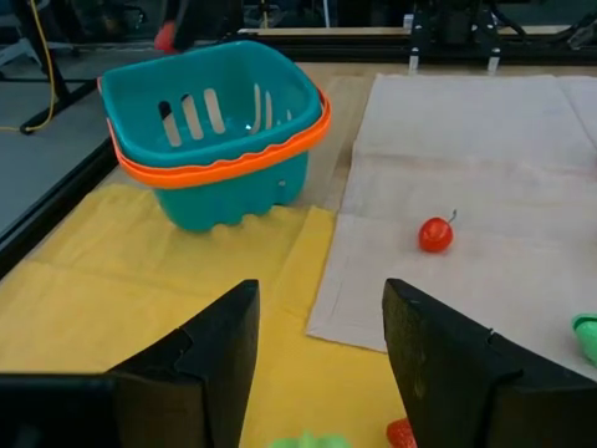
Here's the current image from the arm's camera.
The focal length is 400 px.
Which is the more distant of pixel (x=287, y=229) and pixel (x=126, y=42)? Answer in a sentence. The farther one is pixel (x=126, y=42).
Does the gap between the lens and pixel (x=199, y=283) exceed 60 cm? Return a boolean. False
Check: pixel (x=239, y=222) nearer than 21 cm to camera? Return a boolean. False
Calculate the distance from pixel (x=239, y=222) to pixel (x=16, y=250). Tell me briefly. About 19.0 cm, straight-line.
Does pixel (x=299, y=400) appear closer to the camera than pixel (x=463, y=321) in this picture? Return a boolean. False
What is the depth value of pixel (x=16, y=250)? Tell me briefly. Depth: 33.1 cm.
